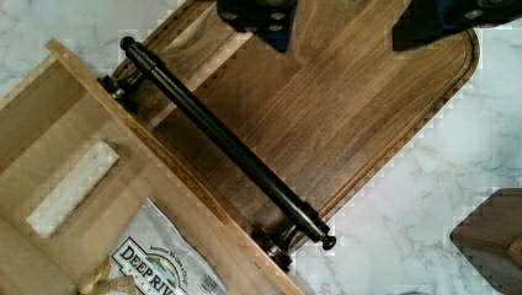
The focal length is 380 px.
If the pale wooden strip @ [74, 187] were dragged vertically to the bottom of the photo, would the bottom-left quarter contain it?
A. no
B. yes
Answer:
B
After turning this image 90 degrees to the right, is the cutting board @ [345, 116] in the bottom or top half?
A. bottom
B. top
Answer:
A
The chip bag @ [159, 263] should sit in the middle of the final image. Trimming is not allowed, only adding canvas: which side, left or right?
A. right
B. left
Answer:
B
